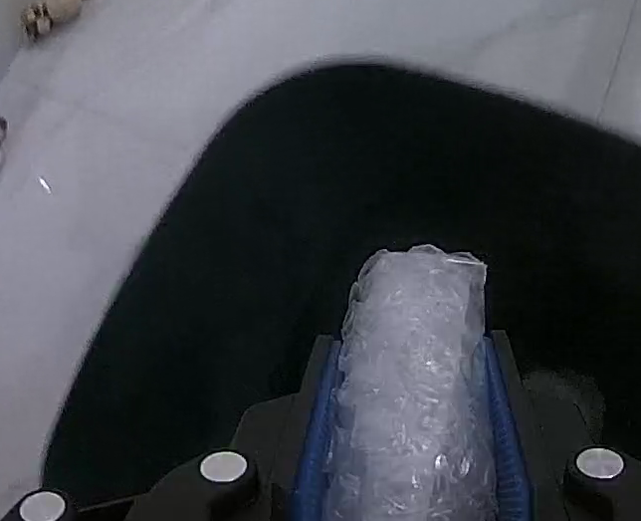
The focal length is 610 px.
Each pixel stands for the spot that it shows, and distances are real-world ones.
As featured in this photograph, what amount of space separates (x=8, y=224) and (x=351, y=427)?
645 mm

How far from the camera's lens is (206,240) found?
0.728ft

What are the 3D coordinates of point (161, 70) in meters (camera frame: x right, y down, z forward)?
(-0.171, -0.193, 0.604)

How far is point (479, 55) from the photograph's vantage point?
49.0 cm

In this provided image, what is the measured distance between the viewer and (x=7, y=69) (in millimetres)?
710

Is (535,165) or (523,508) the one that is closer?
(523,508)

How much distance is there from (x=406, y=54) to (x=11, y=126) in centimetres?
48.6

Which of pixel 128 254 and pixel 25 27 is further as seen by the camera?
pixel 25 27

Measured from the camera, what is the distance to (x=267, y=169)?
0.734 feet

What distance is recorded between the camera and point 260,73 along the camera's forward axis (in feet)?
1.835

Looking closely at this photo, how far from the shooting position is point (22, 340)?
22.73 inches

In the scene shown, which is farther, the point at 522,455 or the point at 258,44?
the point at 258,44

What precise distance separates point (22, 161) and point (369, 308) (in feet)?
2.150

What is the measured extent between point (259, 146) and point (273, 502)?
6.04 inches

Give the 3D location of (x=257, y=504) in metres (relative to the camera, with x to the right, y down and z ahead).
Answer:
(-0.010, 0.034, 0.080)

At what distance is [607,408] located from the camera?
0.351 m

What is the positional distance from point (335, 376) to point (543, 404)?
0.035 m

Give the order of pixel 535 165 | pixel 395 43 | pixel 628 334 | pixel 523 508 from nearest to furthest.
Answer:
1. pixel 523 508
2. pixel 535 165
3. pixel 628 334
4. pixel 395 43

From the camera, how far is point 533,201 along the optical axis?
0.214 m

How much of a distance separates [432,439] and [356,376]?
16 millimetres

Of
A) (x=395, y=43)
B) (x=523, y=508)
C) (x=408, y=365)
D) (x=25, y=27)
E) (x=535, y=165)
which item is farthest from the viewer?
(x=25, y=27)

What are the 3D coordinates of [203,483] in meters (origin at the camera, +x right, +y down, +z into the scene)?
(-0.017, 0.031, 0.080)

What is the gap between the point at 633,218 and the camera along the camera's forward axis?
0.184 m
